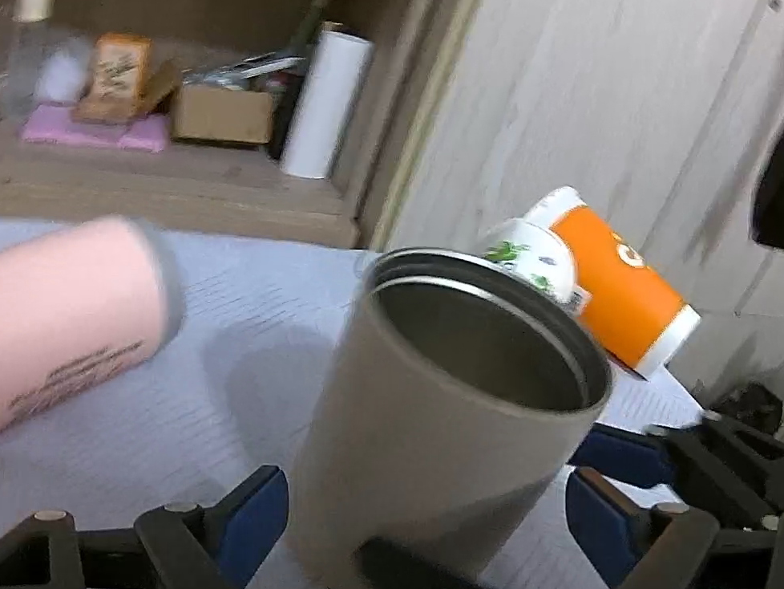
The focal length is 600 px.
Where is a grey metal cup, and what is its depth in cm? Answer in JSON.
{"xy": [464, 387], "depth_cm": 13.2}
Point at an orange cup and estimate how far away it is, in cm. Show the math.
Location: (634, 310)
Edges: (531, 209), (674, 354)
Size in the image = sqrt((674 - 531)^2 + (354 - 209)^2) = 204 px
Physical size ≈ 13.9 cm
Distance = focal length * physical size / size in the image = 600 * 13.9 / 204 = 40.9 cm
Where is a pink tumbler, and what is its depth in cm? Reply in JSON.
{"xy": [2, 336], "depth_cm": 16.1}
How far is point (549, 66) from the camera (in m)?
0.579
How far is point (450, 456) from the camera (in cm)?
13.8
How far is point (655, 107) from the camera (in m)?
0.657
